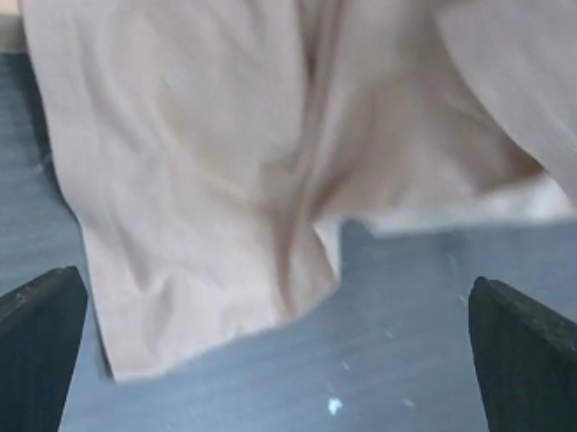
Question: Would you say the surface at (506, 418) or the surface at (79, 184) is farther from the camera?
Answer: The surface at (79, 184).

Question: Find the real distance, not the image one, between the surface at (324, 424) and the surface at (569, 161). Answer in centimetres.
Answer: Approximately 25.7 centimetres.

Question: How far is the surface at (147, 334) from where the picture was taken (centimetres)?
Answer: Approximately 39.8 centimetres.

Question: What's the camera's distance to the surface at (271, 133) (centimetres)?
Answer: Approximately 39.1 centimetres.

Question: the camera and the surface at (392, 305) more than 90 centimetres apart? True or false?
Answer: False.

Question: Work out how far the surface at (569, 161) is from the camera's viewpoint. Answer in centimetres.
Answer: Approximately 27.2 centimetres.

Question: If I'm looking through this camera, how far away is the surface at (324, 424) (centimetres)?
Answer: Approximately 45.4 centimetres.

